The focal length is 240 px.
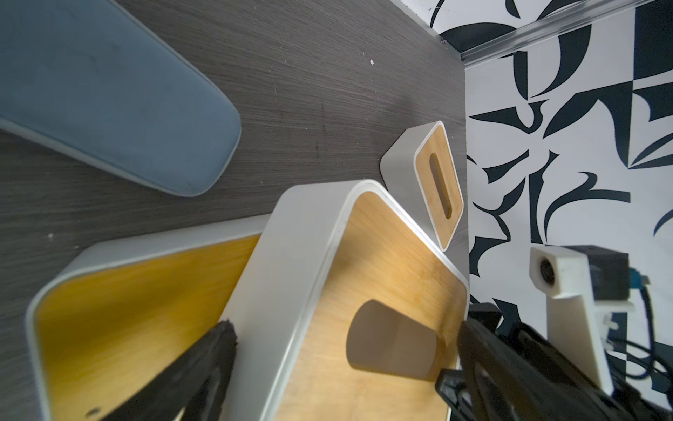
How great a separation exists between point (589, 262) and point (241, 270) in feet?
0.734

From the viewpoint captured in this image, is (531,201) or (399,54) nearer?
(399,54)

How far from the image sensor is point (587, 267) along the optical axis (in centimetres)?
15.6

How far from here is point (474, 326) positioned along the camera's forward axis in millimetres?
89

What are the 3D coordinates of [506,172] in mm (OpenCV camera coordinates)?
(438, -76, 630)

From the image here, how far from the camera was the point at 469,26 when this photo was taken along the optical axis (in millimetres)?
546

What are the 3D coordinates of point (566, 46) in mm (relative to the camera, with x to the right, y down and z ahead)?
(507, -331, 530)

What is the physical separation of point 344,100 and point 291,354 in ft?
0.965

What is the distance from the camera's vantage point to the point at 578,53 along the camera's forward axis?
1.699 ft

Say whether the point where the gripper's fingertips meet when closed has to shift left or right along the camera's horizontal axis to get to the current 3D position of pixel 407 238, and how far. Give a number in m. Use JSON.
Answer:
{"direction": "right", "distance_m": 0.037}

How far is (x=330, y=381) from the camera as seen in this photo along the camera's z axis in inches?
3.89

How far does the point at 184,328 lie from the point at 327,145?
0.229m

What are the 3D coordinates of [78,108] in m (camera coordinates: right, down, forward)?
(-0.138, -0.046, 0.122)

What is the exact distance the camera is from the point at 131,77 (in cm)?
13.5

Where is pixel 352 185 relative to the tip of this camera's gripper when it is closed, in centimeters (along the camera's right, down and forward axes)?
(0.4, -5.8, 1.0)

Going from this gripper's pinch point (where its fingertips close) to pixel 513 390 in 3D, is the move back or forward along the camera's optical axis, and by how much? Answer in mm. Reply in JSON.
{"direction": "back", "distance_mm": 27}

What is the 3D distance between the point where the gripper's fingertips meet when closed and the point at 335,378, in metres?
0.021

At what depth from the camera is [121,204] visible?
0.536 ft

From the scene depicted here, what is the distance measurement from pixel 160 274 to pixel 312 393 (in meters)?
0.080

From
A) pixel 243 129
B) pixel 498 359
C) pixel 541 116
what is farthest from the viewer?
pixel 541 116

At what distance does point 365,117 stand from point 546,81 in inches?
20.60

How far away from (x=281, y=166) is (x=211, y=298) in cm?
15.6

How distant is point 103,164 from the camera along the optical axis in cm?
13.6

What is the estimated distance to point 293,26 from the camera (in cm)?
25.9

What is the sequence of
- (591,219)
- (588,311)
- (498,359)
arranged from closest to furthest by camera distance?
1. (498,359)
2. (588,311)
3. (591,219)

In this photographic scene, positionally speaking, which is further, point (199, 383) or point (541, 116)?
point (541, 116)
